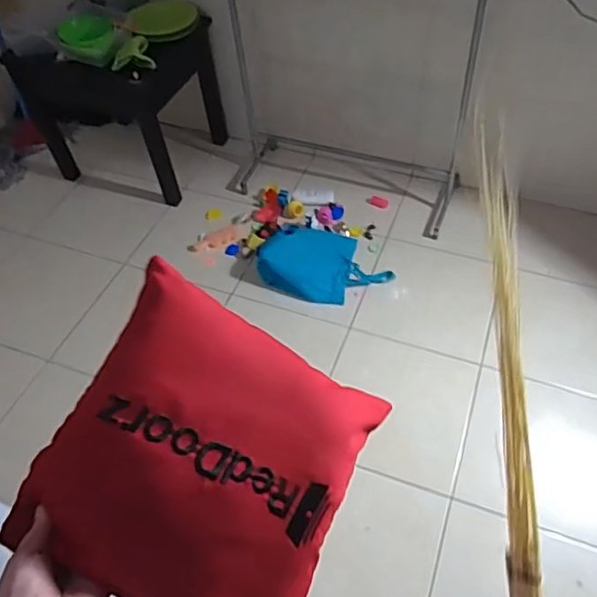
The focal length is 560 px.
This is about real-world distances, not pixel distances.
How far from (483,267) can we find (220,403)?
1463mm

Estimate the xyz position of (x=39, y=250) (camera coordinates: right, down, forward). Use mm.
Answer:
(-910, -173, 2032)

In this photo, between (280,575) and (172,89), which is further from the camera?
(172,89)

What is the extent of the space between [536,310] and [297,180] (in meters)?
0.956

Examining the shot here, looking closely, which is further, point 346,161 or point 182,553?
point 346,161

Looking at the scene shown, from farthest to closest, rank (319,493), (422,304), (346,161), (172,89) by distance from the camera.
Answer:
(346,161) > (172,89) > (422,304) > (319,493)

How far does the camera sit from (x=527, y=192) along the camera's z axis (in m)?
1.848

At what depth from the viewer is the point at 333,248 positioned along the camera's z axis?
5.932 feet

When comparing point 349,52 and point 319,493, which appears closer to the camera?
point 319,493

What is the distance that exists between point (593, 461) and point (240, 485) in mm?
1302

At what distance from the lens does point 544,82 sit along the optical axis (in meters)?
1.646

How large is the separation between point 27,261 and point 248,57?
1049 millimetres

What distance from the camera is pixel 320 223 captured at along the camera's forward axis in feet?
6.144

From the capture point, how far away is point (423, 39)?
5.931 ft

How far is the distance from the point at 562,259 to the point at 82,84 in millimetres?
1859

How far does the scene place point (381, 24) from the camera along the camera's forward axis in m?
1.818

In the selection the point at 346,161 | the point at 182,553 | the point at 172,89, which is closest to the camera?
the point at 182,553

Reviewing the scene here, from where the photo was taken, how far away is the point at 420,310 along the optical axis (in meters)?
1.679

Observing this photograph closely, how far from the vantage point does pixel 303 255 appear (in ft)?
5.849

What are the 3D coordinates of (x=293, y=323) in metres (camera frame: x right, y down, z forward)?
(-0.013, 0.073, 1.692)

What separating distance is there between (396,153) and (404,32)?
42.7cm

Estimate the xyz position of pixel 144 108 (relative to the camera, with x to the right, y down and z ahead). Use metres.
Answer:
(-0.485, -0.604, 1.784)

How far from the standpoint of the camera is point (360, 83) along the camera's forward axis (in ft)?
6.454
